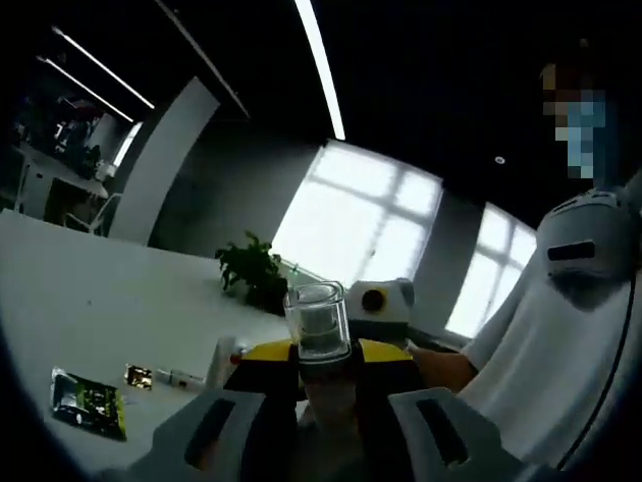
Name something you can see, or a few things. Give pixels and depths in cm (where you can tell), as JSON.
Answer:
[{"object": "white table", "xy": [107, 304]}, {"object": "clear-capped bottle", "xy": [319, 322]}, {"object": "small tube", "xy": [178, 379], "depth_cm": 31.2}, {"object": "white shirt", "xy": [545, 344]}, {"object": "dark green sachet", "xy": [87, 402]}, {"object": "small gold packet", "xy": [139, 376]}]

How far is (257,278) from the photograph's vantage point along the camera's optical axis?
3.496ft

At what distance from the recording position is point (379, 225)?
257.0 centimetres

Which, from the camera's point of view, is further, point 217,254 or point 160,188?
point 160,188

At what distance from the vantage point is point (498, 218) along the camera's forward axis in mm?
2210

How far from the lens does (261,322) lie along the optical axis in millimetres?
932

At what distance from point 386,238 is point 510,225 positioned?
190.1cm

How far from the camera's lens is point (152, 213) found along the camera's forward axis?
2.305 meters

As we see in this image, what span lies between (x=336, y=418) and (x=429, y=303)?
2.571 meters

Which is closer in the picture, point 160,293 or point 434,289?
point 160,293

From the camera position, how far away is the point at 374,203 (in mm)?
2622

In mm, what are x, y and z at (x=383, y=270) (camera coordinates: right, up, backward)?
(747, -352, -2486)

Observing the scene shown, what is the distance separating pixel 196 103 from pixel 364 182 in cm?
261.9

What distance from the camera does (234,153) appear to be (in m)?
3.055

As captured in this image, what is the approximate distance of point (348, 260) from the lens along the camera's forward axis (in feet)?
8.474

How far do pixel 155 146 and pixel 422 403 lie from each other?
3107 mm

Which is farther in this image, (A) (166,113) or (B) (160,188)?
(B) (160,188)

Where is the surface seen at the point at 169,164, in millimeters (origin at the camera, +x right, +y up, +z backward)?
(-2067, 1040, -2275)
